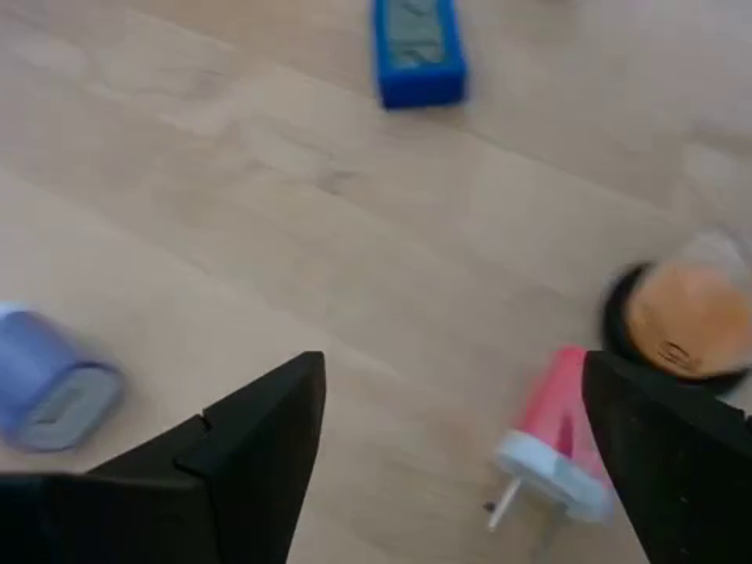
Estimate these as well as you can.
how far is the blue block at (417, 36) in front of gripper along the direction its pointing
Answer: 13.4 cm.
